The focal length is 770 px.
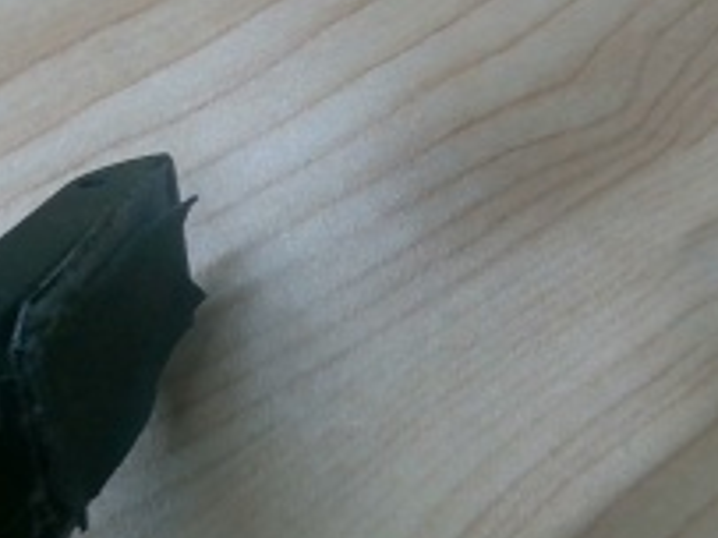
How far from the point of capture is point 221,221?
0.363ft

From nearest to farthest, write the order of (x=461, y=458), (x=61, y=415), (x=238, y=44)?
1. (x=61, y=415)
2. (x=461, y=458)
3. (x=238, y=44)

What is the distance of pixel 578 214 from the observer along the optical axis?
4.18 inches

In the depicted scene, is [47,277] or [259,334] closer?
[47,277]

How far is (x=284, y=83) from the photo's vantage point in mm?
117

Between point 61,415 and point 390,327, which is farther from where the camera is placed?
point 390,327

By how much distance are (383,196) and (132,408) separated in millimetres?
45

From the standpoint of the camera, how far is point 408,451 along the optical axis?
0.10m

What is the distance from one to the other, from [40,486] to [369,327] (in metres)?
0.04

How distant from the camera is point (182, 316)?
0.10 metres

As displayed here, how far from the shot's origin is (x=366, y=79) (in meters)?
0.12

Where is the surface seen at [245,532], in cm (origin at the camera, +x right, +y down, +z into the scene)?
(-1.3, 3.2, 9.7)

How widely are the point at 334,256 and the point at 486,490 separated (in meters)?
0.04

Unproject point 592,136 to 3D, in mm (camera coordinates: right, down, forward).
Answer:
(35, -20, 110)

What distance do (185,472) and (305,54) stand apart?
0.206 ft

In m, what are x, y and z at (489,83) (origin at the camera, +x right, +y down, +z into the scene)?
(0.020, -0.028, 0.114)

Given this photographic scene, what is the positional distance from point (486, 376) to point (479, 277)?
14mm

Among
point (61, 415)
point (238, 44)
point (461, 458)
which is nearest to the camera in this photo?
point (61, 415)

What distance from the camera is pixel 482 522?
0.09 m

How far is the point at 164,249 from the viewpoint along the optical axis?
3.55 inches

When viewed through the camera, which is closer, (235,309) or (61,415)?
(61,415)

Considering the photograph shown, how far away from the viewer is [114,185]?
0.09m

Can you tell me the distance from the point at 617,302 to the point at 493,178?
0.081ft
